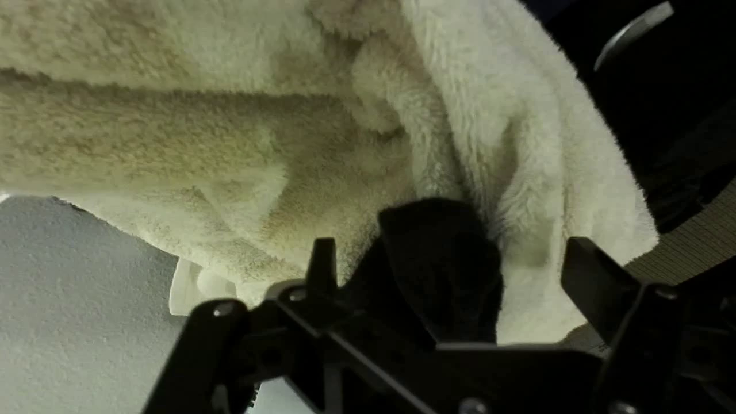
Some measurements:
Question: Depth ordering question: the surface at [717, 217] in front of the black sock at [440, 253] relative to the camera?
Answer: nope

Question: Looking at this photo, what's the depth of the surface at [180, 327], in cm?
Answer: around 49.5cm

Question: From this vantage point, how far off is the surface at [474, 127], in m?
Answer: around 0.139m

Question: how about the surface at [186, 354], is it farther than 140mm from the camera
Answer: nope

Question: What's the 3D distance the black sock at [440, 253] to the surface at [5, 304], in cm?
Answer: around 49.5cm

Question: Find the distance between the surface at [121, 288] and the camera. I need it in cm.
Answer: around 49.4cm

